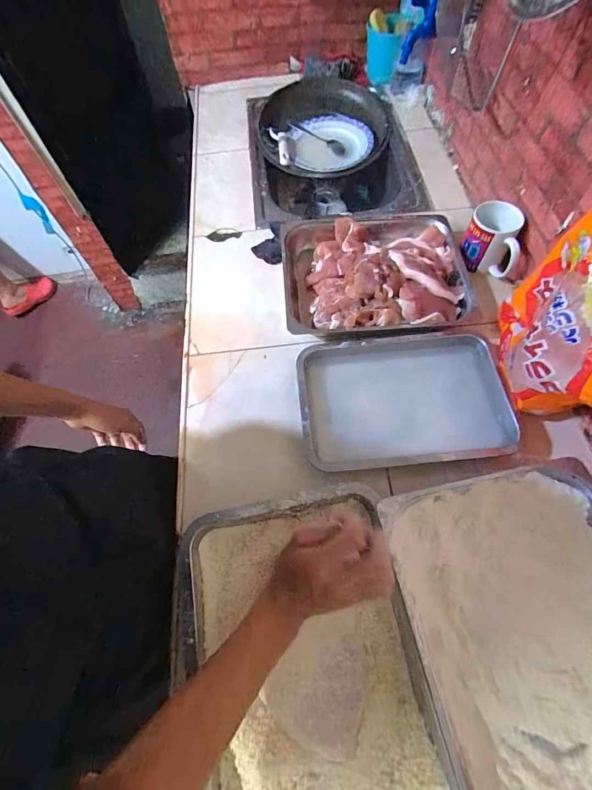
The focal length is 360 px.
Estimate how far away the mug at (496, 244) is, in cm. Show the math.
Opposite edges: (501, 200), (483, 273)
Physical size ≈ 13.5 cm
Size in pixels = √((501 − 483)² + (273 − 200)²) = 75 px
Depth = focal length × physical size ÷ size in pixels = 360 × 13.5 ÷ 75 = 64.8 cm
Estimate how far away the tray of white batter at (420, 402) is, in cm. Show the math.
Opposite edges: (300, 420), (511, 402)
Physical size ≈ 32.3 cm
Size in pixels = √((511 − 300)² + (420 − 402)²) = 212 px
Depth = focal length × physical size ÷ size in pixels = 360 × 32.3 ÷ 212 = 54.8 cm
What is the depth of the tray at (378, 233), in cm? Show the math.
Opposite edges: (283, 288), (469, 275)
Physical size ≈ 33.1 cm
Size in pixels = √((469 − 283)² + (288 − 275)²) = 186 px
Depth = focal length × physical size ÷ size in pixels = 360 × 33.1 ÷ 186 = 64.1 cm
